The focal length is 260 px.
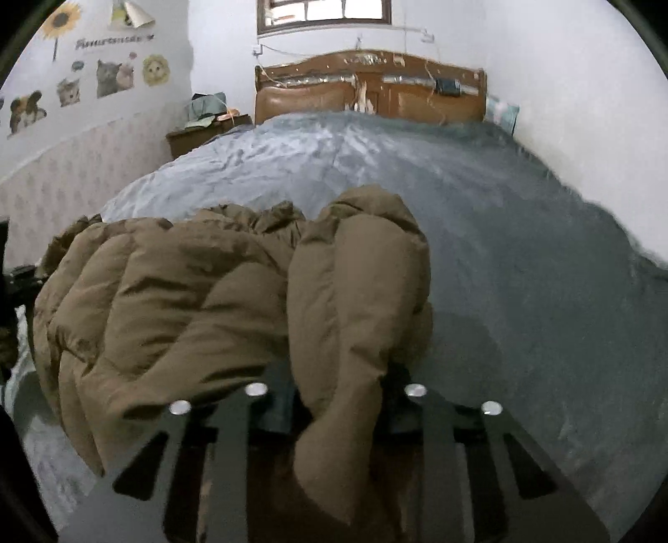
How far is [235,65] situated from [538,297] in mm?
2685

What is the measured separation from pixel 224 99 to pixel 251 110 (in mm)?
331

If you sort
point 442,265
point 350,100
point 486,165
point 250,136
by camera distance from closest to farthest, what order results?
point 442,265, point 486,165, point 250,136, point 350,100

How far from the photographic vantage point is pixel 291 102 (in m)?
1.720

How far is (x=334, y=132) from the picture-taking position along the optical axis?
1.239 m

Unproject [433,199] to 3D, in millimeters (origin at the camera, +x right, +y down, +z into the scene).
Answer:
(224, -173, 530)

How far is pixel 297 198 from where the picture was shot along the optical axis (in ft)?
1.840

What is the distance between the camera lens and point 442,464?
45 mm

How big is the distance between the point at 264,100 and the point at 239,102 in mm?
329

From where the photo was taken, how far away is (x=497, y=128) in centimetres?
125.6

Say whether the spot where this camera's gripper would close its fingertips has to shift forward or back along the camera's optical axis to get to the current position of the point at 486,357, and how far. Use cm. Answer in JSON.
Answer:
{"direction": "forward", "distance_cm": 8.0}

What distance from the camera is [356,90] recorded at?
5.336ft

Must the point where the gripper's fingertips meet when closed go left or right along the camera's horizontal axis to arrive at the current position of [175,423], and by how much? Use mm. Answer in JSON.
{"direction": "left", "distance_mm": 46}

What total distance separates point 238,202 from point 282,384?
0.562m

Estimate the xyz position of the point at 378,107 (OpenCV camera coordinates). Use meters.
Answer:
(0.340, -1.302, 1.652)

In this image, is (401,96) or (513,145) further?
(401,96)

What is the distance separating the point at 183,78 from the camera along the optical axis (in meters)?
1.621

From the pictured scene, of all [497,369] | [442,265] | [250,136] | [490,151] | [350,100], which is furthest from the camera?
[350,100]

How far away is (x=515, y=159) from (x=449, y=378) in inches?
49.23

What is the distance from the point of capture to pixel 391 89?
1.584 metres

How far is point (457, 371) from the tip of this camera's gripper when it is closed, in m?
0.137

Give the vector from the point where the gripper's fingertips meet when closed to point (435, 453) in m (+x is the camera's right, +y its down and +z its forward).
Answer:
(0.024, 0.007, -0.080)

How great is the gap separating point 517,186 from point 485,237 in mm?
439

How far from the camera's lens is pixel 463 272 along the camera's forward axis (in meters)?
0.318

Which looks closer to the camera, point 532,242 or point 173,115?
point 532,242

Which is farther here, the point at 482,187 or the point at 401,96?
the point at 401,96

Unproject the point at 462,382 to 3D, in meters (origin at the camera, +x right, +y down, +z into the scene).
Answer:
(0.111, 0.090, 0.189)
